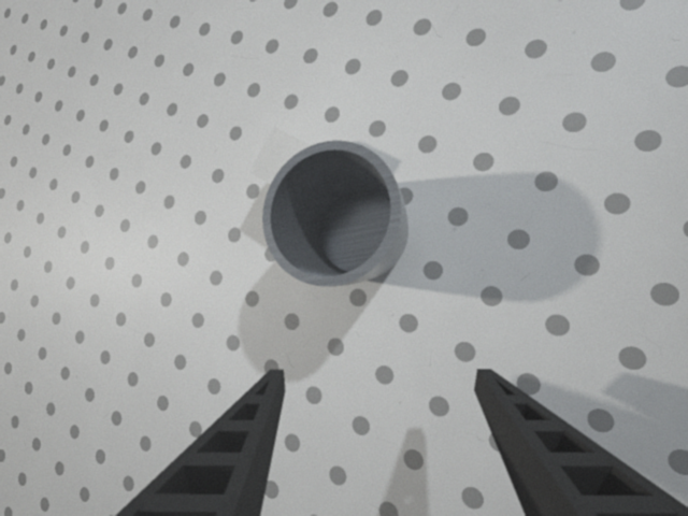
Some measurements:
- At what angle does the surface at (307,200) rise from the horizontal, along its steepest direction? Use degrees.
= 85
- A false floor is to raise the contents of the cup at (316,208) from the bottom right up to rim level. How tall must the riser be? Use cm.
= 4.1
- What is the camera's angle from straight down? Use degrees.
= 19
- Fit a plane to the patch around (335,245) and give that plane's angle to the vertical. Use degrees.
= 90
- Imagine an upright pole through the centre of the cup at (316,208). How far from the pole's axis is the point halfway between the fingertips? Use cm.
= 6.0
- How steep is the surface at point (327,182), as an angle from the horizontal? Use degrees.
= 85
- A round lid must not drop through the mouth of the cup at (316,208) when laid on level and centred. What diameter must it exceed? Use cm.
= 4.5
